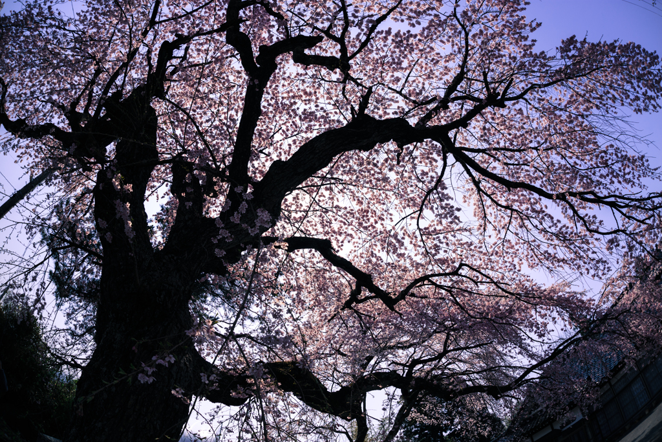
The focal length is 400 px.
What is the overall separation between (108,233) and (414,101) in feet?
16.8

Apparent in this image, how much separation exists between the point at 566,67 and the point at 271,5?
491cm

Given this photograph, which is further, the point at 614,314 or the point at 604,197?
the point at 614,314

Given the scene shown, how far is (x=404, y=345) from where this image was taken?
1119cm

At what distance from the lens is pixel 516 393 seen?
470 inches

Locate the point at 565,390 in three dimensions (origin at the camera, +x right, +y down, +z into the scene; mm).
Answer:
(6561, 4742, 11336)

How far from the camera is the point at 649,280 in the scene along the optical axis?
28.6 ft

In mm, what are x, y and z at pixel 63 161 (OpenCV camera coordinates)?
(-2986, -664, 4523)

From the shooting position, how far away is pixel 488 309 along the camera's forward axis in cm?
1138

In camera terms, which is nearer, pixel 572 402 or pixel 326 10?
pixel 326 10

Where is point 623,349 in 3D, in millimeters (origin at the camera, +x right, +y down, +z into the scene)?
(7552, 3321, 10453)

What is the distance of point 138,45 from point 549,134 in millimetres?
7672

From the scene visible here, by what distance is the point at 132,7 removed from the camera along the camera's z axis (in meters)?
6.75

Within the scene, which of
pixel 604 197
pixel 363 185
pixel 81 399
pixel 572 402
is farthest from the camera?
pixel 572 402

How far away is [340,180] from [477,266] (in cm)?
474

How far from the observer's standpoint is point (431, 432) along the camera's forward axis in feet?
58.0

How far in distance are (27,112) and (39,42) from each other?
1.29 m

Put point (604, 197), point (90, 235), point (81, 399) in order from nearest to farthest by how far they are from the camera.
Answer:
point (81, 399), point (604, 197), point (90, 235)

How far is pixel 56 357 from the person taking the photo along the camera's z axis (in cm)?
393

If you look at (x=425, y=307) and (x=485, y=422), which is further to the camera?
(x=485, y=422)

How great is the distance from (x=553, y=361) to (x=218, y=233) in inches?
410

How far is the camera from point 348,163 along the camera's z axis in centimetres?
910

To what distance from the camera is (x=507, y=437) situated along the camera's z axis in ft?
48.9
